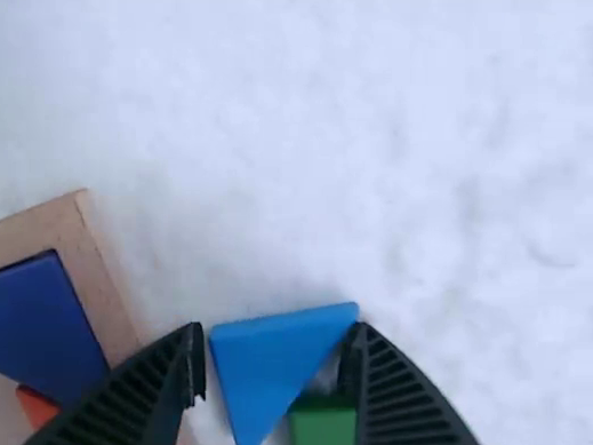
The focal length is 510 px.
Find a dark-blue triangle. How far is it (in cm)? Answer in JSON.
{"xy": [6, 320], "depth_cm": 12.0}
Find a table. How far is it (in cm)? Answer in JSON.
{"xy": [377, 132], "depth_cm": 10.6}
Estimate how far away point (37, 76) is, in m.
0.112
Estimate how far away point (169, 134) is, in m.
0.111
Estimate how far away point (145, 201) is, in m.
0.116
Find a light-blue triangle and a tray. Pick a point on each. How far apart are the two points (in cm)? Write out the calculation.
Light-blue triangle: pixel (264, 364), depth ≈ 11.9 cm
Tray: pixel (99, 255), depth ≈ 11.7 cm
Offset in the image plane ≈ 4.5 cm
Depth offset = 11.9 - 11.7 = 0.2 cm
Distance = sqrt(offset in the image plane^2 + depth offset^2) = sqrt(4.5^2 + 0.2^2) = 4.5 cm
